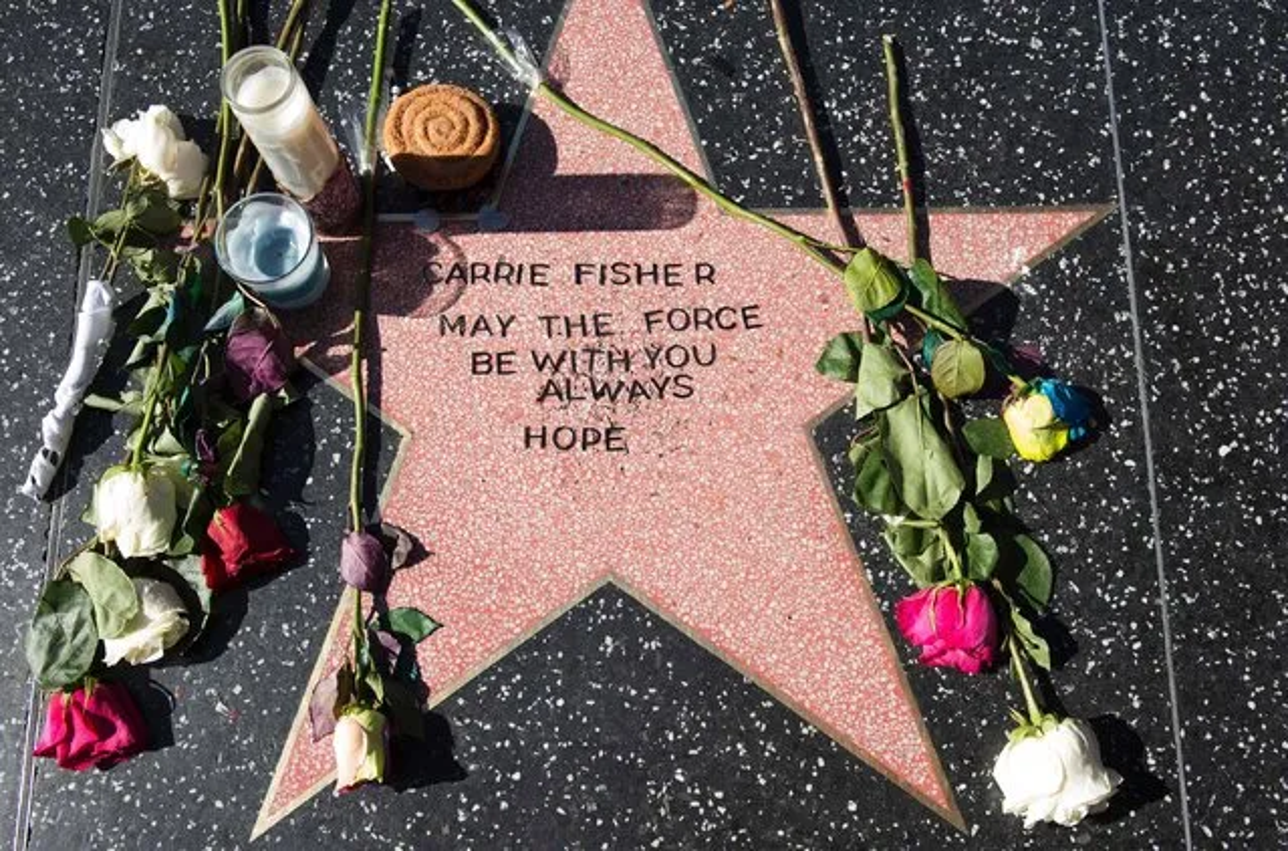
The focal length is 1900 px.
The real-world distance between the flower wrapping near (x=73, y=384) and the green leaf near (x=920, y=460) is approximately 0.69 m.
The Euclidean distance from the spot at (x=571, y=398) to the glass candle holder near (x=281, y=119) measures 0.32 m.
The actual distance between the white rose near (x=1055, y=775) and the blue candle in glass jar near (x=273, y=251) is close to 0.74 m.
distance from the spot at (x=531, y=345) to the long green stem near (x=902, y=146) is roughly 0.36 m
